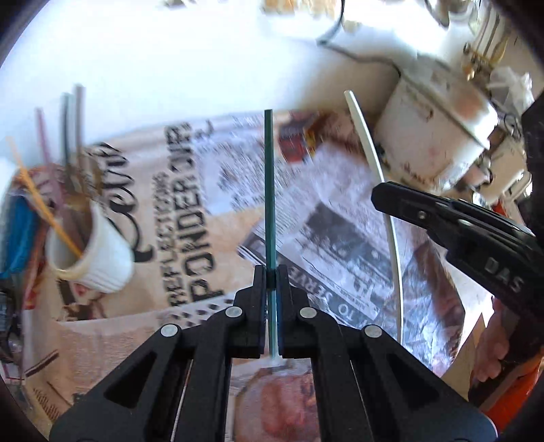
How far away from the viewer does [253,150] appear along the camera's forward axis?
363 millimetres

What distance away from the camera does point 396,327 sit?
23.6cm

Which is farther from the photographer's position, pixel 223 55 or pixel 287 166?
pixel 287 166

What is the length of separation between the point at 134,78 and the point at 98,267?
10.21 inches

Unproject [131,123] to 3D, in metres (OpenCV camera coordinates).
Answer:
(-0.233, -0.158, 0.260)

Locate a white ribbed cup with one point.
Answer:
[94,255]

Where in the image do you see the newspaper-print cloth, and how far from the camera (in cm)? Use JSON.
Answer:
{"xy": [190, 221], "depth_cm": 27.4}

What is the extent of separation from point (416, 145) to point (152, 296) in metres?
0.498

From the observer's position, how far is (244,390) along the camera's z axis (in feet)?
0.580

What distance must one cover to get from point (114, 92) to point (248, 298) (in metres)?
0.337

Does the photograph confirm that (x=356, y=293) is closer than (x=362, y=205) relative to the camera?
Yes

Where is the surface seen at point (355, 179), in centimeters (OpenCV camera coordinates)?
(15.7, -7.5, 37.1)

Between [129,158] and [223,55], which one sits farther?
[129,158]

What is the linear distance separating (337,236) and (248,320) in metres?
0.244

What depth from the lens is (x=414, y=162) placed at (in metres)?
0.338

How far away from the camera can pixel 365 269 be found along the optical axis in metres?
0.280

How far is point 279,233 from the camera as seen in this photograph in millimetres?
286

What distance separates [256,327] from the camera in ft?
0.241

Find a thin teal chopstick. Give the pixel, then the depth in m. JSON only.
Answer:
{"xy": [269, 190], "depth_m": 0.130}

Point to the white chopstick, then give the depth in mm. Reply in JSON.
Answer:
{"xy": [371, 153], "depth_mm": 131}

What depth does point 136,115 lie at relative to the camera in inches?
9.98
